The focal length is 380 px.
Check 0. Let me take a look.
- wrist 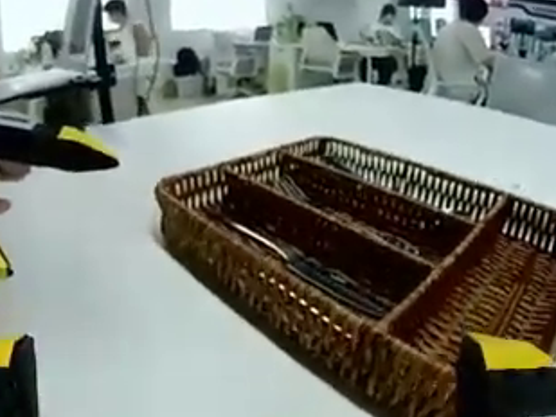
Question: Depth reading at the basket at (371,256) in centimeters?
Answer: Depth: 28.3 centimetres.

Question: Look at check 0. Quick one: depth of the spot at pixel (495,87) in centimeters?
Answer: Looks like 157.5 centimetres.

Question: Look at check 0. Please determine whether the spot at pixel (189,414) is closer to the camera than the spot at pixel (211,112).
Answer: yes

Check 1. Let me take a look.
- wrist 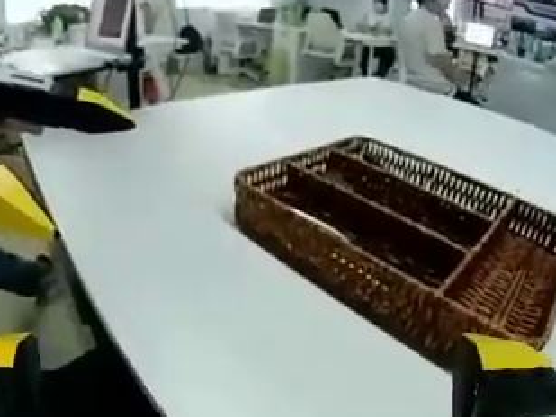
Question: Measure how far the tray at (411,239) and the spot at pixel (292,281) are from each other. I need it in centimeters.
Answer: 12.4 centimetres or so.

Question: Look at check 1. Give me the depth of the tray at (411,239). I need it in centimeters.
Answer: Its depth is about 36.4 centimetres.

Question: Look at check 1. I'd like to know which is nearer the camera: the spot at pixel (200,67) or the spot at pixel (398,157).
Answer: The spot at pixel (398,157).

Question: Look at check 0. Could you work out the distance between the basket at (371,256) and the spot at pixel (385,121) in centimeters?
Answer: Approximately 60.1 centimetres.

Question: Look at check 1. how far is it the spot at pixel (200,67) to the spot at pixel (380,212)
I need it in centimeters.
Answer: ~468.5 centimetres

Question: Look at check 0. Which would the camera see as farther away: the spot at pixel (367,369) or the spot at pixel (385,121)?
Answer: The spot at pixel (385,121), I'd say.

